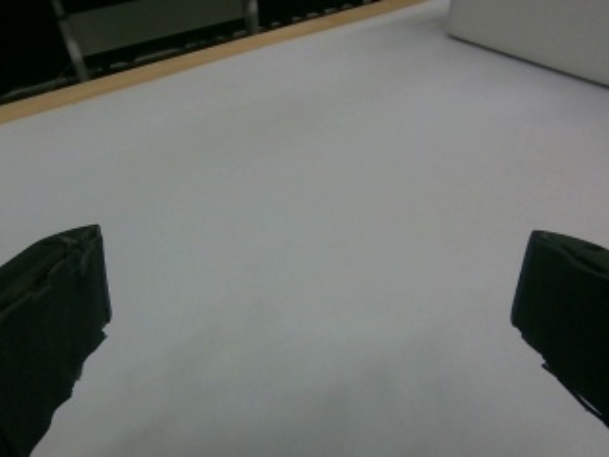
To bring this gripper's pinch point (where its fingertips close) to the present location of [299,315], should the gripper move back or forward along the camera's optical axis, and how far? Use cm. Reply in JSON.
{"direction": "forward", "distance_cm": 8.1}

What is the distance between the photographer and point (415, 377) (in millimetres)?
173

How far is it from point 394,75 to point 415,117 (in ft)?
0.266

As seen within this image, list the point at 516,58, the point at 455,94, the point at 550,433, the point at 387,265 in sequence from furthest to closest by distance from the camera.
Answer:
1. the point at 516,58
2. the point at 455,94
3. the point at 387,265
4. the point at 550,433

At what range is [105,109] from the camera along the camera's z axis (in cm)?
35.5

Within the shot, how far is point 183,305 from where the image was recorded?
0.198 meters

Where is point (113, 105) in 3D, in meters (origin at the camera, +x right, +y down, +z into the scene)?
(-0.172, -0.111, 0.359)

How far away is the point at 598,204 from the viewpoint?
0.835 ft

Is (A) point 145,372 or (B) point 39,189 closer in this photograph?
(A) point 145,372

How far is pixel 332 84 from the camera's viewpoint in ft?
1.244

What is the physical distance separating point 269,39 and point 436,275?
41.8 centimetres

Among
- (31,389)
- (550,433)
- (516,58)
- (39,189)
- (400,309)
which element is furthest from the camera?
(516,58)

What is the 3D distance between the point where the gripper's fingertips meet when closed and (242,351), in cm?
8.6

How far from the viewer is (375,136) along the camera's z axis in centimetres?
31.3

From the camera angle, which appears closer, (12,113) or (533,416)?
(533,416)

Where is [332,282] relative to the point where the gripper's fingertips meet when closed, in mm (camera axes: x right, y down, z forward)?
(13, 20, 96)

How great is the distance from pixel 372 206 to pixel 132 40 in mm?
1647

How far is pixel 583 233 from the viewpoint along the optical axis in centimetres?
23.7

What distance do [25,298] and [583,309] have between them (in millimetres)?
94

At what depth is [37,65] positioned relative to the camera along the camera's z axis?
1804 mm

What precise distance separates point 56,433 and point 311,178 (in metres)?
0.195

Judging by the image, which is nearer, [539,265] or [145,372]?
[539,265]

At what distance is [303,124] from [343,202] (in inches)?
3.96

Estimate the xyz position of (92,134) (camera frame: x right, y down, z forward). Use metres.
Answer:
(-0.172, -0.076, 0.321)

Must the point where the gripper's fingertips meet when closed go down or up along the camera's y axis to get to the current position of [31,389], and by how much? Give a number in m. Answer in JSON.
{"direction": "down", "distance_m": 0.018}

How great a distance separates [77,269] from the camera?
0.242ft

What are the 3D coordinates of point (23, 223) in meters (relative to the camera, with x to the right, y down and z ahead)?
(-0.173, -0.003, 0.241)
